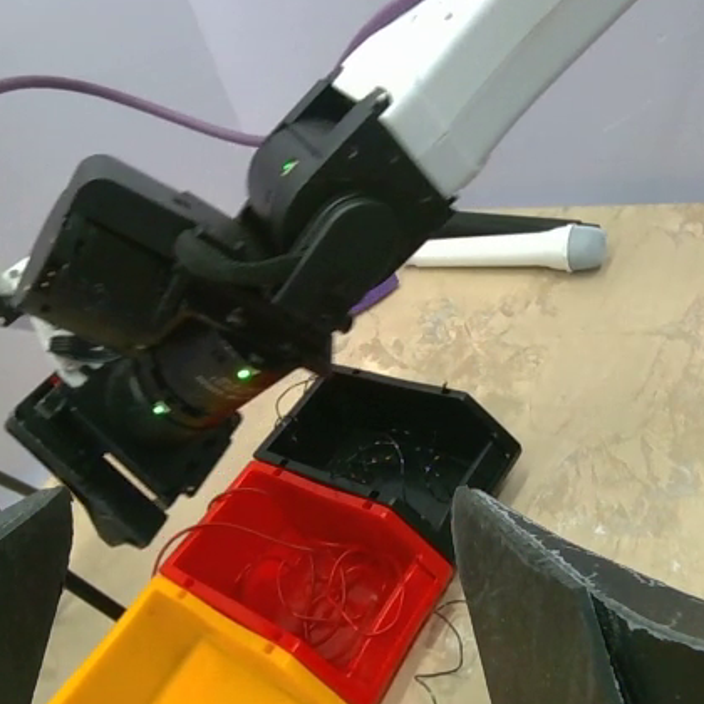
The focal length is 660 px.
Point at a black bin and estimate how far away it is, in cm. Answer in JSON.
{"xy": [394, 441], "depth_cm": 60.4}
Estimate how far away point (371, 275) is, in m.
0.253
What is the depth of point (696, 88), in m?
0.656
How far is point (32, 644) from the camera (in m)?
0.123
